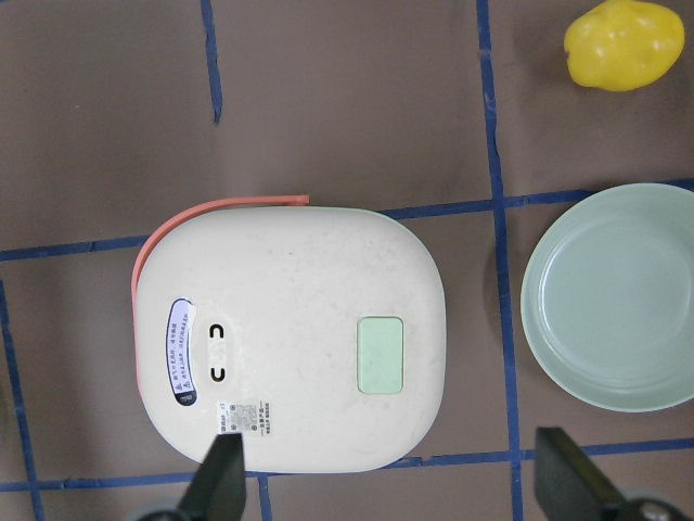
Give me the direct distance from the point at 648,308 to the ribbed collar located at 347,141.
ribbed collar not visible
Need to know if the point at 425,216 is further from the camera than the cooker located at 294,337. True or false?
true
How far is the point at 209,347 from where the picture was taken?
29.0 cm
